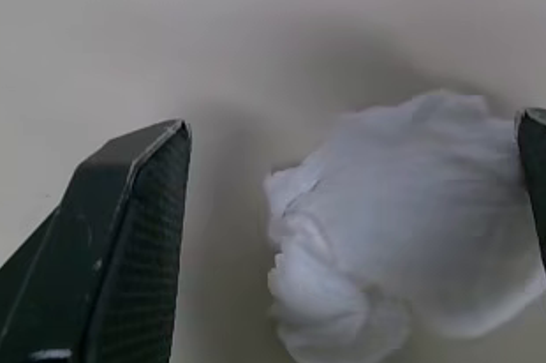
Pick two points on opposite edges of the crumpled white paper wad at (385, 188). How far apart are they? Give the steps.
True size ≈ 3.2 cm
Opposite edges: (364, 111), (422, 324)
Apparent size = √((422 − 364)² + (324 − 111)²) = 221 px
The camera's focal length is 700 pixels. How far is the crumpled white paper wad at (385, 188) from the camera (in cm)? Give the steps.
Depth = focal length × true size ÷ apparent size = 700 × 3.2 ÷ 221 = 10.1 cm
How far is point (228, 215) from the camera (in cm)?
11.2
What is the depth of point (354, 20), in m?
0.137
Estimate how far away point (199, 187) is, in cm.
11.6
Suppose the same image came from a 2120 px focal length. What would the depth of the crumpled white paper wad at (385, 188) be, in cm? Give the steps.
Depth = focal length × true size ÷ apparent size = 2120 × 3.2 ÷ 221 = 30.7 cm
